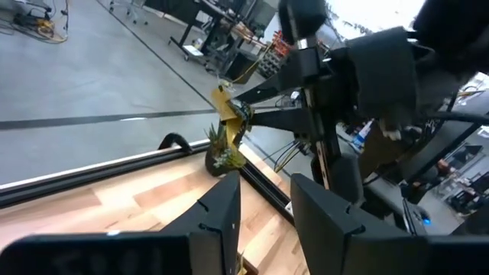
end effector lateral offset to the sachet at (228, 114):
0.025 m left
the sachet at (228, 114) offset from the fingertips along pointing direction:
0.098 m
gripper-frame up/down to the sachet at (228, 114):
0.007 m up
